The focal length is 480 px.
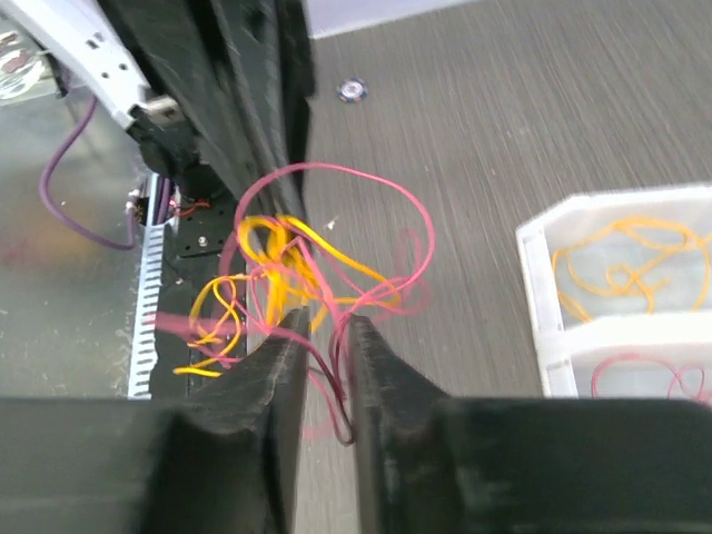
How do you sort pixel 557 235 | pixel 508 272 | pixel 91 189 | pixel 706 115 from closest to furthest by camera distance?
pixel 557 235, pixel 508 272, pixel 706 115, pixel 91 189

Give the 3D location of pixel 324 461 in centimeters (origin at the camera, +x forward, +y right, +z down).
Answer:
(42.7, -2.9, 17.3)

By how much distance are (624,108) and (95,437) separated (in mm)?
635

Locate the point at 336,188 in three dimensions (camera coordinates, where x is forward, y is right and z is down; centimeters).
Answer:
(56.2, -2.3, -9.1)

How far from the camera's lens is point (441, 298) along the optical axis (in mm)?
479

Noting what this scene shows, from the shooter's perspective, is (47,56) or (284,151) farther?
(47,56)

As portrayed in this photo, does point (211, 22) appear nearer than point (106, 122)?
Yes

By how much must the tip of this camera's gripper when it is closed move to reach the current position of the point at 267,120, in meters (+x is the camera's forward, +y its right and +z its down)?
(0.016, -0.021, -0.068)

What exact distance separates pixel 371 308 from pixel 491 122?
26.8 centimetres

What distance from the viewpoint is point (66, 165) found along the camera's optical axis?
65.9cm

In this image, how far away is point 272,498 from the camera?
0.282 feet

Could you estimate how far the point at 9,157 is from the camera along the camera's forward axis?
68.6cm

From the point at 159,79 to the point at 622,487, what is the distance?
21.8 cm

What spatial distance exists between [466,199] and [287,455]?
451 mm

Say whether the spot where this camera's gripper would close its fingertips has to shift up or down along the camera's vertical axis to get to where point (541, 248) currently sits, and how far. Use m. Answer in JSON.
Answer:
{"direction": "up", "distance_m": 0.034}

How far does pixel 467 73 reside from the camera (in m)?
0.611

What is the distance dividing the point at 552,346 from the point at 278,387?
358 mm

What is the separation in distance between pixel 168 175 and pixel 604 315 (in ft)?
1.475

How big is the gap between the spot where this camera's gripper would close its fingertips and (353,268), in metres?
0.361

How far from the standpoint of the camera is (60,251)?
23.03 inches

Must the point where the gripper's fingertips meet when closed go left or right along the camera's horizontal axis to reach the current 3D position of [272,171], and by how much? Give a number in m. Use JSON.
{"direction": "left", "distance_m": 0.021}

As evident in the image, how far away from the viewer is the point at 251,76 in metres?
0.161

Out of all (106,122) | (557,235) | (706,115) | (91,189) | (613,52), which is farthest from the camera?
(106,122)

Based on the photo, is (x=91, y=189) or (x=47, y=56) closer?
(x=91, y=189)

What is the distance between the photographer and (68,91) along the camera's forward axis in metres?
0.734

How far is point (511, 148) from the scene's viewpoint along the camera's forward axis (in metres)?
0.548

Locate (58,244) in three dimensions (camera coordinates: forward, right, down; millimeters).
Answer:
(592, -378, -29)
